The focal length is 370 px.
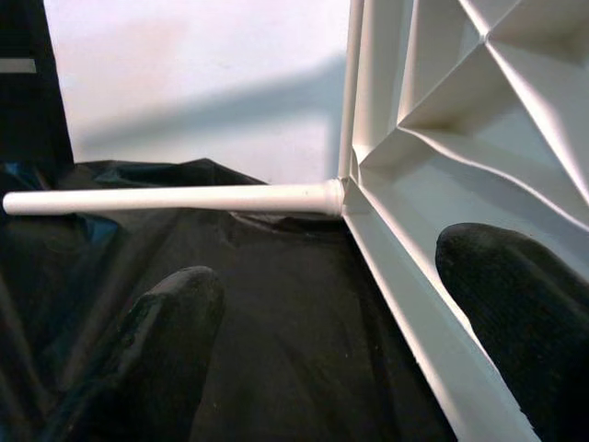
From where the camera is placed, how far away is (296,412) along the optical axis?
218 mm

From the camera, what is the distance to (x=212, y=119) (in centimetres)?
56.7

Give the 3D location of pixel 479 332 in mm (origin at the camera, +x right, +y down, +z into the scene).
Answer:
(42, 26, 83)

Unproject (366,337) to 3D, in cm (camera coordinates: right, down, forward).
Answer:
(5.9, 9.7, 29.5)

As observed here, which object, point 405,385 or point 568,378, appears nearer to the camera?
point 568,378

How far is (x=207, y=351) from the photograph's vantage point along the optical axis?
0.296 ft

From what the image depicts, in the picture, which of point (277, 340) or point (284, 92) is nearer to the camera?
point (277, 340)

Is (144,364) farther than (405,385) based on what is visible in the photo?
No

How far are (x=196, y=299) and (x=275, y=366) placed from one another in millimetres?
185

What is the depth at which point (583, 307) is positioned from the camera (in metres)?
0.060

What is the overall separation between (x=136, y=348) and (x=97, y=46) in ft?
2.010

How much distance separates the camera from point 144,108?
56.9 cm

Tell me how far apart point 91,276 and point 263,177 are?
322 mm

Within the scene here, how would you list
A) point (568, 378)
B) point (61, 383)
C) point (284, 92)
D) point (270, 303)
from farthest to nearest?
point (284, 92), point (270, 303), point (61, 383), point (568, 378)

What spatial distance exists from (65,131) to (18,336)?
1.531 feet

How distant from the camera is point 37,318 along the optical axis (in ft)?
0.861

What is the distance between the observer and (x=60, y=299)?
0.931ft

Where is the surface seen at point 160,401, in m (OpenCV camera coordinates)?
(-0.023, 0.033, 0.065)

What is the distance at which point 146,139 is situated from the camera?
23.04 inches

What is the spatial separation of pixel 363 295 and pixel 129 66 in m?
0.473

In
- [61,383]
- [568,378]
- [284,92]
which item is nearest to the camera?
[568,378]

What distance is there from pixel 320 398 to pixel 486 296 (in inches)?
7.17

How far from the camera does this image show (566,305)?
0.061 meters
